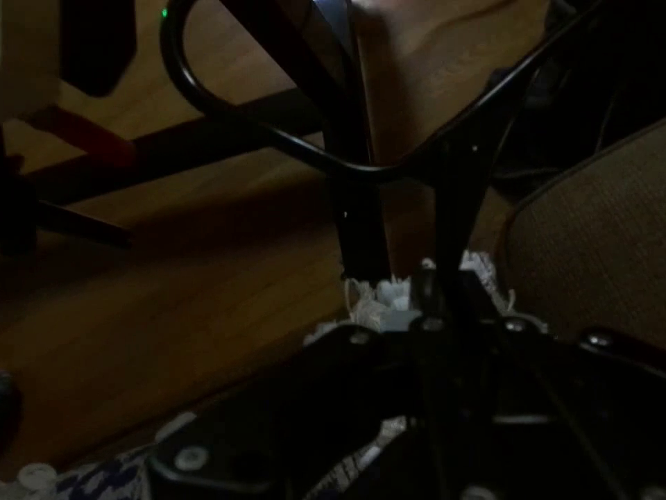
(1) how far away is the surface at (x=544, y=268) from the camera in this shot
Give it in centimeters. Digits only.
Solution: 36.8
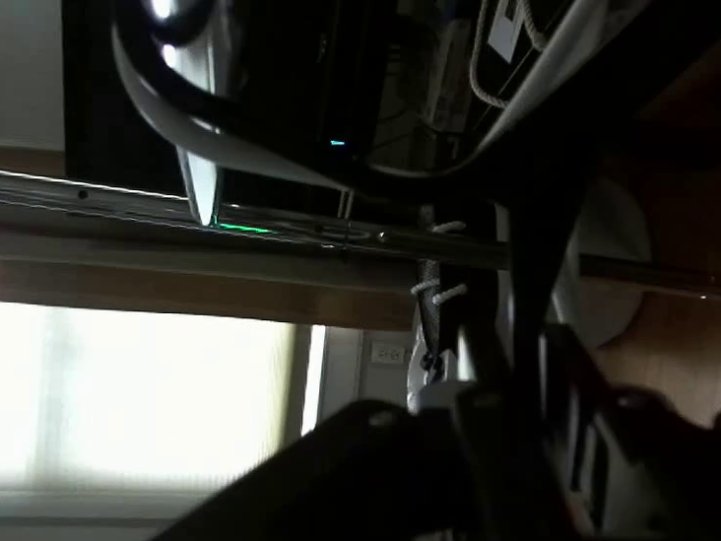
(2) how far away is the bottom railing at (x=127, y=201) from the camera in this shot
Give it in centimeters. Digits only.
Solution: 57.9
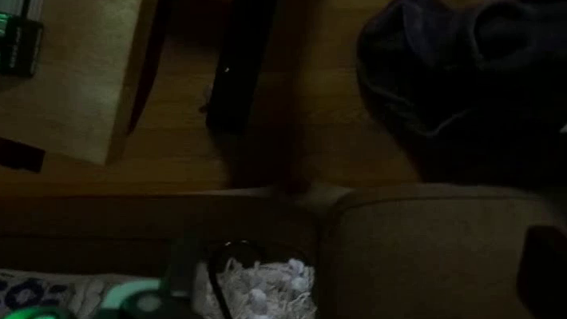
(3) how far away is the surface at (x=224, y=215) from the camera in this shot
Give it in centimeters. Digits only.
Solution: 68.8
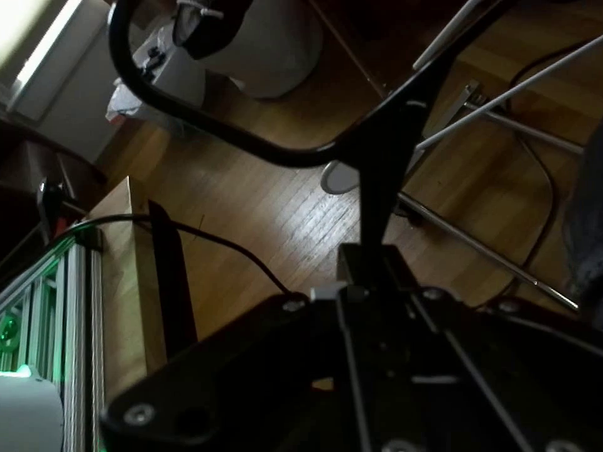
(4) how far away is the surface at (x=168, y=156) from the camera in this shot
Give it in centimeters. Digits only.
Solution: 206.8
